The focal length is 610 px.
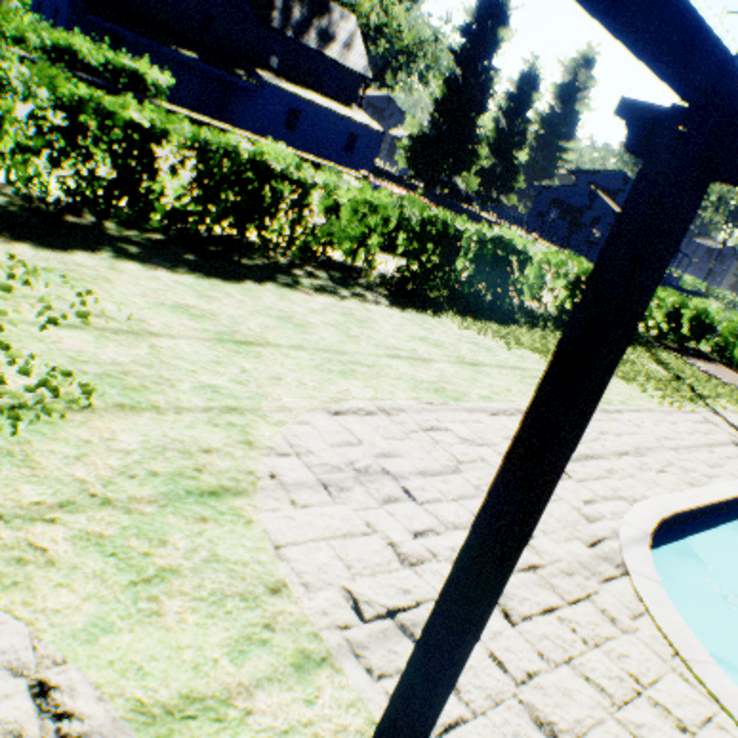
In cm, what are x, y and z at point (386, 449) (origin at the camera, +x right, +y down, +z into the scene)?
(20, 78, 595)

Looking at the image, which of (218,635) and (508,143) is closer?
(218,635)

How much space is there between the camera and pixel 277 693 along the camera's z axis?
312cm

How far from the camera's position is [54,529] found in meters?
3.72

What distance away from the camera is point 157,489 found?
4.33 metres

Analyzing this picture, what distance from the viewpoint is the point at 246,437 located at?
5.33 m

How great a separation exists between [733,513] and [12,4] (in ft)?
87.7

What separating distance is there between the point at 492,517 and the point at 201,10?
4765 centimetres

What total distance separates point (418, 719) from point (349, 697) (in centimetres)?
90

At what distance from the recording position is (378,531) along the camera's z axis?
4.65 meters

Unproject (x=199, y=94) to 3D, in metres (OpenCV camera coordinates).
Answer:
(-11.29, -18.90, 44.25)

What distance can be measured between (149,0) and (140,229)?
3776 cm

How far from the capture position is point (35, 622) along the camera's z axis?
123 inches

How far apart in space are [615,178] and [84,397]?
72376 millimetres

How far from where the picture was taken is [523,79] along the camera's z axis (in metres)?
59.1

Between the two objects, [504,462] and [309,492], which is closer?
[504,462]

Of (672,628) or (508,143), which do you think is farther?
(508,143)

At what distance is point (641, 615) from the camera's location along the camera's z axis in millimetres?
4700

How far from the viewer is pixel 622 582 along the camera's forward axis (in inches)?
199

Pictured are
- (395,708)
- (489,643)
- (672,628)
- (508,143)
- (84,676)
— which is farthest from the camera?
(508,143)

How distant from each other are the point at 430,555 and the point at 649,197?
342 cm

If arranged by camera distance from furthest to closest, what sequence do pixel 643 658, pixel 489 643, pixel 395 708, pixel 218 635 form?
pixel 643 658 → pixel 489 643 → pixel 218 635 → pixel 395 708

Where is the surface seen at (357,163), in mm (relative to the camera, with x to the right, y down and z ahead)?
(-546, -15729, 47345)
